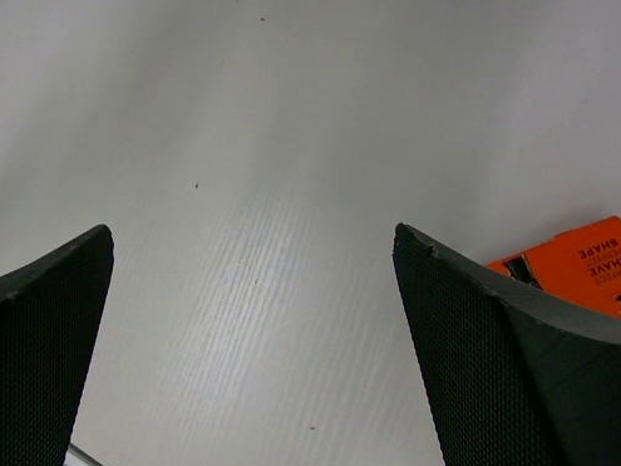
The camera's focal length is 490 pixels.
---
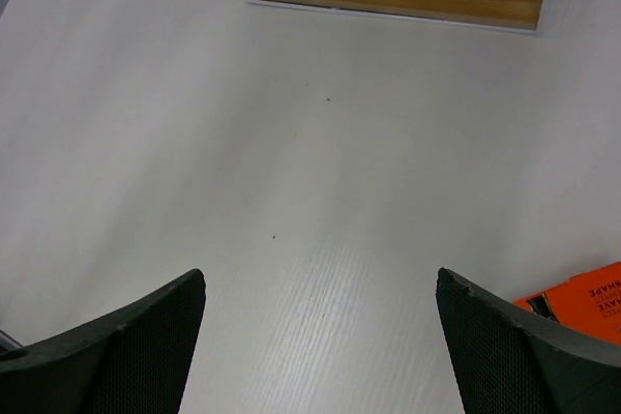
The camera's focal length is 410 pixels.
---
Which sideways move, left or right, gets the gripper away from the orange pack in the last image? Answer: left
